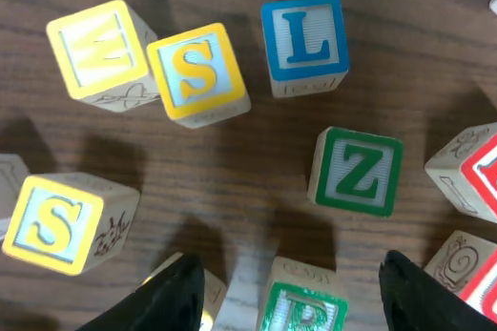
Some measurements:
Can you see if the wooden block at [100, 36] is left of the fingertips? -> Yes.
What's the hand-relative offset to the yellow cube at [194, 62]? -> 35 mm to the left, 54 mm up and 47 mm forward.
What's the end-effector-frame vertical offset between the gripper's line and the wooden block at [100, 36]? -> 63 mm up.
